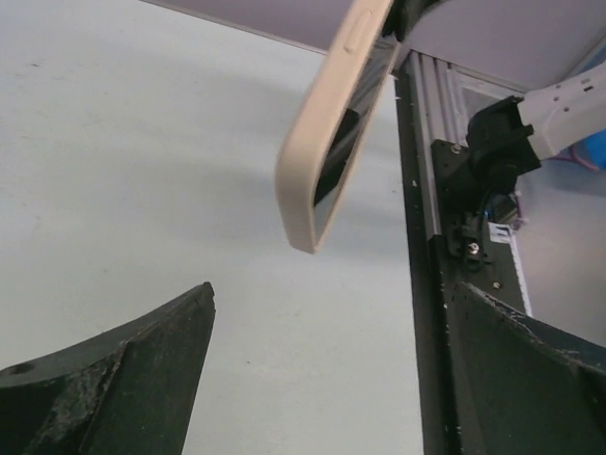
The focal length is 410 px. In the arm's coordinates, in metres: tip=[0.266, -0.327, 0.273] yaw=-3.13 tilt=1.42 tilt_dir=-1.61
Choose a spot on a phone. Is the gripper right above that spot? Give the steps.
Phone: at (322, 146)
Where the gripper would land: (249, 404)
Error right in the picture ≈ -0.017 m, after correcting for the viewing angle (in raw pixels, the point is right of the landing spot)
Error up in the picture ≈ 0.021 m
Picture right, in the arm's axes = (cos(yaw), sin(yaw)) = (cos(-3.13), sin(-3.13)) = (-1.000, -0.012)
Picture up, in the arm's axes = (-sin(yaw), cos(yaw)) = (0.012, -1.000)
Move = error right · picture right + error up · picture up = -0.017 · (-1.000, -0.012) + 0.021 · (0.012, -1.000) = (0.017, -0.021) m
Target = tip + move = (0.266, -0.327) + (0.017, -0.021) = (0.283, -0.348) m
Length of the move = √(0.017² + (-0.021)²) = 0.027 m
Lined up (within 0.02 m)? 0.027 ≥ 0.02, so no
